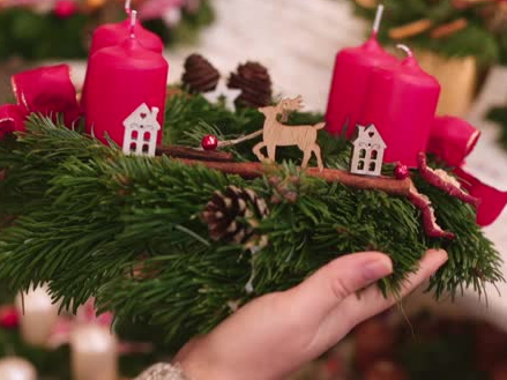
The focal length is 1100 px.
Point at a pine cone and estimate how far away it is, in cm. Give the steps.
Location: (233, 214)
Edge pixels: (208, 226), (263, 200)
Span in the image = √((263 - 208)² + (226 - 200)²) = 61 px
Real span ≈ 3.4 cm
Depth = focal length × real span / span in the image = 1100 × 3.4 / 61 = 61.3 cm
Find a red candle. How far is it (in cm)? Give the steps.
Location: (124, 87)
Edge pixels: (96, 136), (135, 13)
Span in the image = √((135 - 96)² + (136 - 13)²) = 129 px
Real span ≈ 7.7 cm
Depth = focal length × real span / span in the image = 1100 × 7.7 / 129 = 65.7 cm
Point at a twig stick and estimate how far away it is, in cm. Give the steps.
Location: (343, 179)
Edge pixels: (174, 158), (454, 235)
Span in the image = √((454 - 174)² + (235 - 158)²) = 290 px
Real span ≈ 16.9 cm
Depth = focal length × real span / span in the image = 1100 × 16.9 / 290 = 64.1 cm
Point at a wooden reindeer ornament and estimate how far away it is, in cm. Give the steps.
Location: (288, 133)
Edge pixels: (259, 109), (322, 162)
Span in the image = √((322 - 259)² + (162 - 109)²) = 82 px
Real span ≈ 4.9 cm
Depth = focal length × real span / span in the image = 1100 × 4.9 / 82 = 65.7 cm
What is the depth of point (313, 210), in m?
0.618
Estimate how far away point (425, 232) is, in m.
0.642
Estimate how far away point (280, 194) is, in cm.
61.0
